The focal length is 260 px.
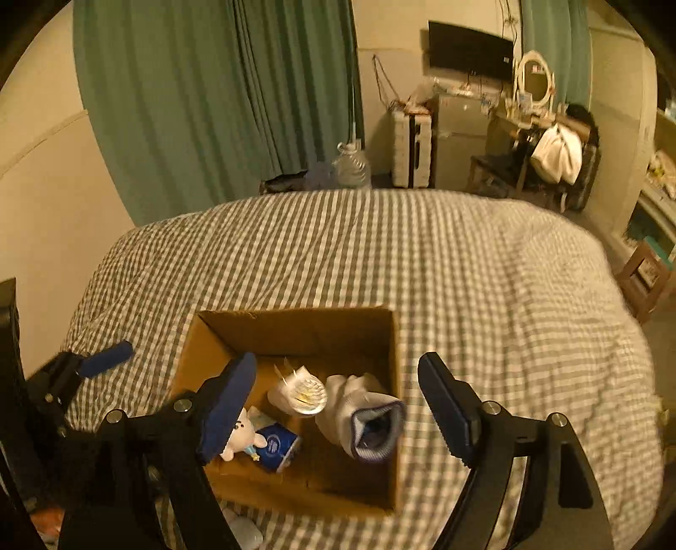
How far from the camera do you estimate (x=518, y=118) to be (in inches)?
53.79

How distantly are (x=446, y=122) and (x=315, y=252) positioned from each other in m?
1.66

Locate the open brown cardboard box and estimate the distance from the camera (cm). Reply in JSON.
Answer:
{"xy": [392, 339], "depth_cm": 23.0}

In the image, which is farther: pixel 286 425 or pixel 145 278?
pixel 145 278

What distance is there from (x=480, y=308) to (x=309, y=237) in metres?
0.32

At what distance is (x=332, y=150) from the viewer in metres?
2.10

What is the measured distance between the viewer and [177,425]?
0.07m

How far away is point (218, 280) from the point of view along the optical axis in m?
0.45

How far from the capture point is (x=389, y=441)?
0.16 meters

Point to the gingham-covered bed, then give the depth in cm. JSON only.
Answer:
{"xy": [464, 275], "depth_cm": 38.5}

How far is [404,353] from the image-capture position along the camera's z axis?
0.31 m

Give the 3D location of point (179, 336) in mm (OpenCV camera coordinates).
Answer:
(-269, 88, 379)

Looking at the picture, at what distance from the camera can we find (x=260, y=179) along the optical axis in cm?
206.1

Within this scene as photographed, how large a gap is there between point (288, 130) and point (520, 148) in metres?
1.83

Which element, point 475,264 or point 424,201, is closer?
point 475,264

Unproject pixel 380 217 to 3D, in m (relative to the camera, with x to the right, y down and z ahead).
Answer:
(0.080, -0.127, 0.479)

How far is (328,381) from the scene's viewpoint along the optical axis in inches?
10.48

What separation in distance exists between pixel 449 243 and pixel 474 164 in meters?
1.33

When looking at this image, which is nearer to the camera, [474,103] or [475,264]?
[475,264]
